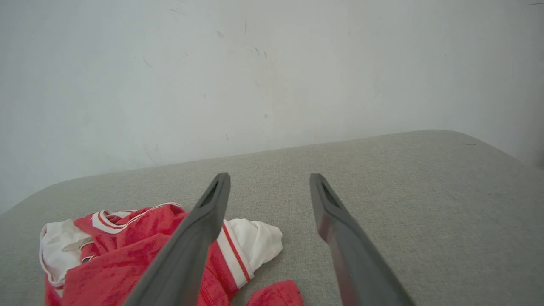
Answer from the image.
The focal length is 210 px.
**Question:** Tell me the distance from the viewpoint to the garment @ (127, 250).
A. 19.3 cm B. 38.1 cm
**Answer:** A.

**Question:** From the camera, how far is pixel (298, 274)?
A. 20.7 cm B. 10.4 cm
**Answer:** A.

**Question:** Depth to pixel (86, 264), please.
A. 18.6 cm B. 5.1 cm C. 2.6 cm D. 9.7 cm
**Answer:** A.

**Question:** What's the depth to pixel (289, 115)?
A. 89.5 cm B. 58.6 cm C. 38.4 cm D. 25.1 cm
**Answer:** B.

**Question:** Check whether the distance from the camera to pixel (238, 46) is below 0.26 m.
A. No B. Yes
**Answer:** A.

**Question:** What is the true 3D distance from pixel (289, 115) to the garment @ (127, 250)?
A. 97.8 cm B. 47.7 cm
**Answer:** B.

